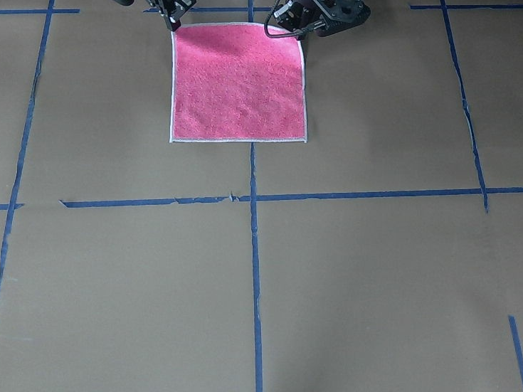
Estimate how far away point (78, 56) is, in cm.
92.9
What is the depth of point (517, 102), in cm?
92.9
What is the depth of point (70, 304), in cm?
75.4
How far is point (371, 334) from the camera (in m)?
0.752
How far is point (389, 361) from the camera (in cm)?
74.2
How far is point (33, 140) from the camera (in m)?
0.855
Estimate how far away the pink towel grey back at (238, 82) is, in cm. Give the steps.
Edges: (171, 82), (304, 82)
Physical size: about 24.9 cm
Size in the image = 304 - 171 = 133 px
Focal length: about 490 px
Distance from the camera = focal length * physical size / size in the image = 490 * 24.9 / 133 = 91.7 cm
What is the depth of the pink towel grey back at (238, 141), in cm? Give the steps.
Edges: (171, 141), (306, 141)
Physical size: about 24.0 cm
Size in the image = 306 - 171 = 135 px
Distance from the camera = focal length * physical size / size in the image = 490 * 24.0 / 135 = 87.1 cm
